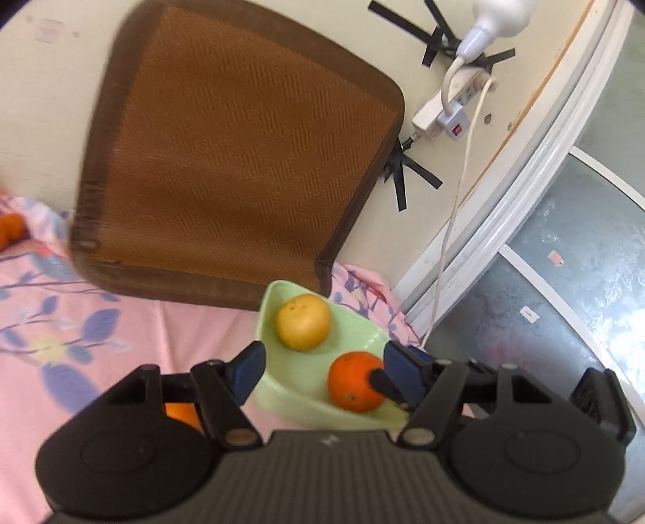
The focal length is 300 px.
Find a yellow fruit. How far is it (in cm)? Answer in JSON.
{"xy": [303, 323], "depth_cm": 31.9}
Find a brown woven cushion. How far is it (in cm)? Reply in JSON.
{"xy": [240, 140], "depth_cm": 30.3}
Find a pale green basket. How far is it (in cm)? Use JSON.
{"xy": [303, 397], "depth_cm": 21.5}
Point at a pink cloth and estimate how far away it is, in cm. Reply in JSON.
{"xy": [104, 339], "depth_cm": 19.8}
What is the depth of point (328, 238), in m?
0.455
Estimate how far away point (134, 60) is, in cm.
18.6
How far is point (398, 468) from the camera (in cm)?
4.8
